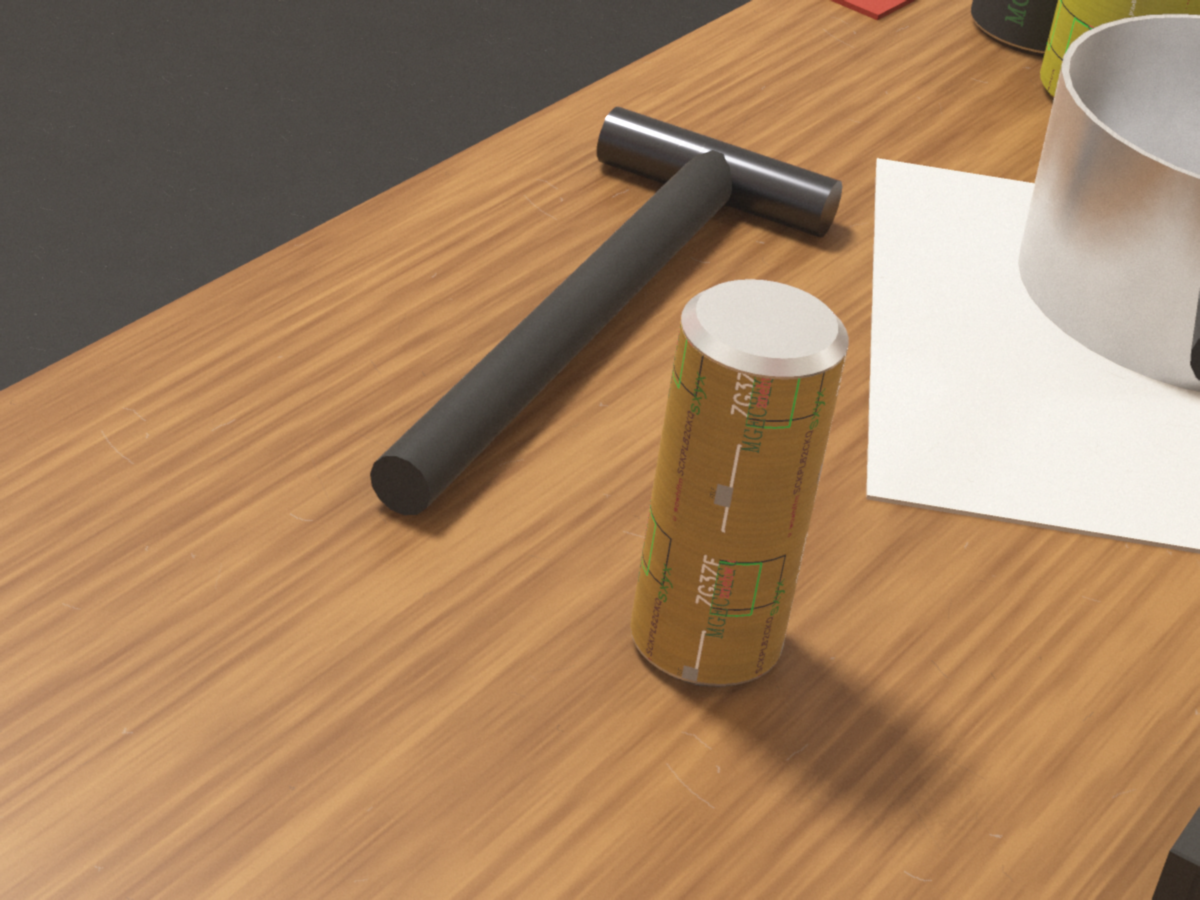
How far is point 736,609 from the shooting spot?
76.3 centimetres

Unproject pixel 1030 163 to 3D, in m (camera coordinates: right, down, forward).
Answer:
(0.208, -0.138, 1.126)

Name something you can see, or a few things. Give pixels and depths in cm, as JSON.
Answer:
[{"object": "can", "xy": [736, 479], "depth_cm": 73.3}]

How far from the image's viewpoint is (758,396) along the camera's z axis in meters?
0.714

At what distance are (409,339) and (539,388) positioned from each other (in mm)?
69

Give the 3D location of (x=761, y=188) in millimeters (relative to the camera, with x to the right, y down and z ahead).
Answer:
(72, -116, 1035)

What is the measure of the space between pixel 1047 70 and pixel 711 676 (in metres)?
0.517

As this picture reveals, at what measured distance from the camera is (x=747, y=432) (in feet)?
2.368

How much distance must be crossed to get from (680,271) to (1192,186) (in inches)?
8.57

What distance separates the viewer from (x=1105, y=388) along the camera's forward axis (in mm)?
966

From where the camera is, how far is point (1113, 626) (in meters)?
0.841

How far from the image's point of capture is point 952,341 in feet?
3.221

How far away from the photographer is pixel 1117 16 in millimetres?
1129

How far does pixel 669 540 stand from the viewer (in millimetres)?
758

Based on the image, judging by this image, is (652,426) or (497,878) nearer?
(497,878)

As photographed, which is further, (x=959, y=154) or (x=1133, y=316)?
(x=959, y=154)

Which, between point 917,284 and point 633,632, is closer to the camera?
point 633,632

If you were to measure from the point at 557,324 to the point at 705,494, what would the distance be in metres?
0.193
